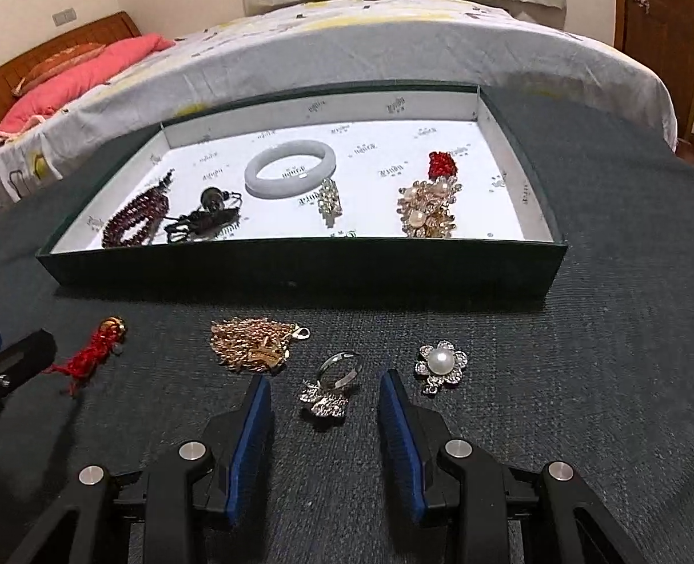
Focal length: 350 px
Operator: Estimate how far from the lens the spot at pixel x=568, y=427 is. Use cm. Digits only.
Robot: 10.9
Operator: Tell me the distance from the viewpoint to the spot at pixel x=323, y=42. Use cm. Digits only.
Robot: 43.5
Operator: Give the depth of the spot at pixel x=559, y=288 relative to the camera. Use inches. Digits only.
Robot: 6.1
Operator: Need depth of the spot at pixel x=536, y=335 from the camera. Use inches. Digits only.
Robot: 5.5
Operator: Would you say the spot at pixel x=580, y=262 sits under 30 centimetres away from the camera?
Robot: Yes
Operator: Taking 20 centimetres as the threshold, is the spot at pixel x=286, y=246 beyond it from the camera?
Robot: No
